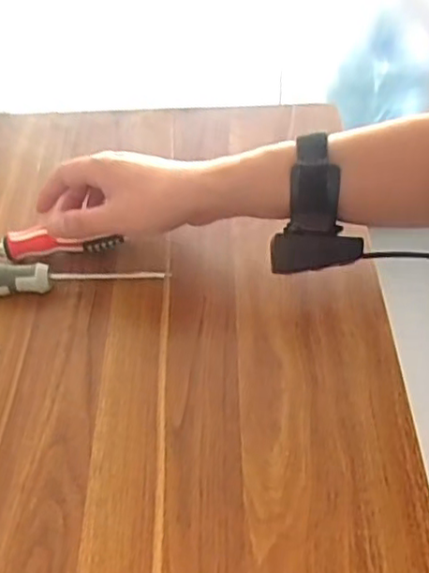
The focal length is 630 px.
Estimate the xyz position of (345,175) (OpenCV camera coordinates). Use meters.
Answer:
(0.099, -0.083, 0.489)

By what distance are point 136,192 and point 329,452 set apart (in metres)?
0.246

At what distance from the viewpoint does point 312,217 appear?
0.496m

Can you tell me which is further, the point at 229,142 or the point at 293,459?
the point at 229,142

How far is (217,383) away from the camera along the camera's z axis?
0.471 meters

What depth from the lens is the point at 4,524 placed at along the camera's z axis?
39.9 cm

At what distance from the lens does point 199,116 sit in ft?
2.467

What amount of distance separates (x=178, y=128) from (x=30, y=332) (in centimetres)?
33.1

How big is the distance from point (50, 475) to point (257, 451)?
14.1 centimetres

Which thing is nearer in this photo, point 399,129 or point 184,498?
point 184,498

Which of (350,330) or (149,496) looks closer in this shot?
(149,496)

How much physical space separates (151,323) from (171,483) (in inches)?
5.62

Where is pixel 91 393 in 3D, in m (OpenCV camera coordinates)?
(-0.092, 0.080, 0.467)

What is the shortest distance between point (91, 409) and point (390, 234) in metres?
0.272

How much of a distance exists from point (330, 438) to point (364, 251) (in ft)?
0.549

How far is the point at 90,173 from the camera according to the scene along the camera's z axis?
0.535 metres

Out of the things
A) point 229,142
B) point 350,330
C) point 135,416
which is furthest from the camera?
point 229,142

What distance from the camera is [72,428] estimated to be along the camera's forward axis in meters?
0.446

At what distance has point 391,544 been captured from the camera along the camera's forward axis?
379 mm

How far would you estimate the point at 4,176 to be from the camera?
68.2 cm

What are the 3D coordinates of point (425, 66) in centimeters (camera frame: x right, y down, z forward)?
(58.0, -60.1, 178.6)

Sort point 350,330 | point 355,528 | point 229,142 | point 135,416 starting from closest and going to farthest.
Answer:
1. point 355,528
2. point 135,416
3. point 350,330
4. point 229,142

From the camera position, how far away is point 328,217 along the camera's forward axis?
49.9 cm
